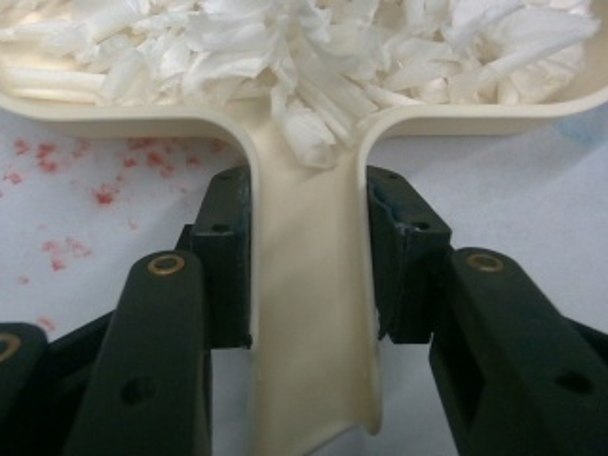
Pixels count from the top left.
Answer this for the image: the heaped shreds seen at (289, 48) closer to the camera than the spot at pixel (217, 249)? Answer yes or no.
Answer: no
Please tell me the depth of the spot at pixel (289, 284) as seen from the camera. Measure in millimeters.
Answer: 96 millimeters
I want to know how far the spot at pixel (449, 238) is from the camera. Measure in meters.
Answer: 0.074 meters
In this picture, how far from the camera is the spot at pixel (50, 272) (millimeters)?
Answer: 105 millimeters
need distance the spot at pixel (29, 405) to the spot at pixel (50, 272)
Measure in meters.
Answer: 0.067 meters
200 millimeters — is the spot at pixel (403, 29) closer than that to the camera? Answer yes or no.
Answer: yes
